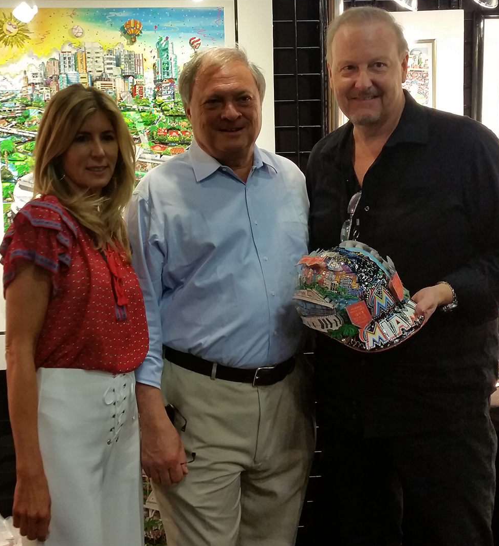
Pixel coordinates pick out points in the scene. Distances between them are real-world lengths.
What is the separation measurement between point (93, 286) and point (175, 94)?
3.38 ft

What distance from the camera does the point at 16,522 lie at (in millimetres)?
1216

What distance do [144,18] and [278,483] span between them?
5.48 feet

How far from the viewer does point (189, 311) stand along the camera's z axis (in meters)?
1.54

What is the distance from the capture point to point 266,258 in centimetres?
155

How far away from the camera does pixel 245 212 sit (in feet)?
5.16

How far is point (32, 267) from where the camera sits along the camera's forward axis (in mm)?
1193

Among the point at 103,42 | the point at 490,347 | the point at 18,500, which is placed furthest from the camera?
the point at 103,42

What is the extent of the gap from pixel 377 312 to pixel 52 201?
81cm

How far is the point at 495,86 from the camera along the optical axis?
2.24 meters

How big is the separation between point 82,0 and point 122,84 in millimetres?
314

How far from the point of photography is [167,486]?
155 centimetres

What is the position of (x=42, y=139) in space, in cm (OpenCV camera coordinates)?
(-51, -33, 133)

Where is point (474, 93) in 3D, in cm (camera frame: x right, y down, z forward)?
(94, -75, 225)

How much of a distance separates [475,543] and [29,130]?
197 centimetres

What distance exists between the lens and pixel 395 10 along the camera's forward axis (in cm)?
219

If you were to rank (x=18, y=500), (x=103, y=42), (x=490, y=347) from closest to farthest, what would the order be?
(x=18, y=500) < (x=490, y=347) < (x=103, y=42)

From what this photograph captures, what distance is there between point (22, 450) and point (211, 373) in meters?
0.53

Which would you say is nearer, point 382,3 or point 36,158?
point 36,158

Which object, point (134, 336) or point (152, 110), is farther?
point (152, 110)

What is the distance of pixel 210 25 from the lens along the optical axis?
198cm

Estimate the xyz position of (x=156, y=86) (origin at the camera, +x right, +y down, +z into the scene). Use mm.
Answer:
(-345, -693, 2006)

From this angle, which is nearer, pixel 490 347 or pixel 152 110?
pixel 490 347
